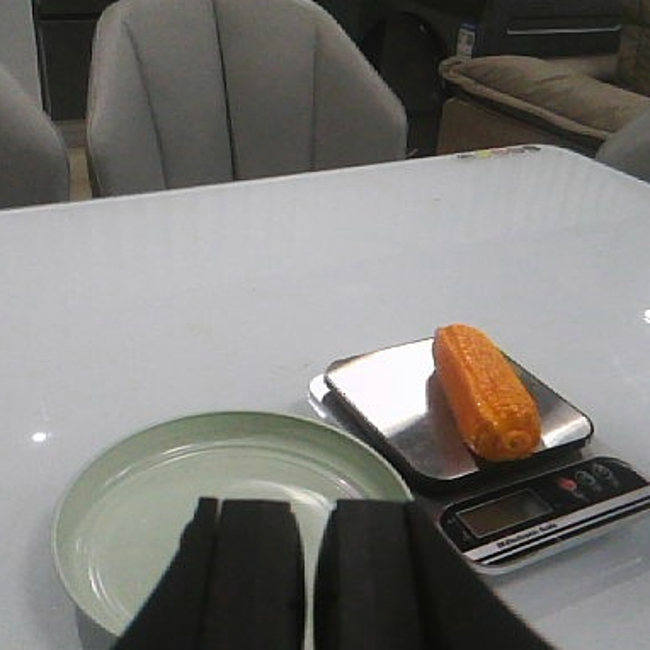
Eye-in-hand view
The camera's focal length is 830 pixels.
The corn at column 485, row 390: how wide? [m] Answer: Maybe 0.047 meters.
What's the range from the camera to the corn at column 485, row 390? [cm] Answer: It's 49.2 centimeters away.
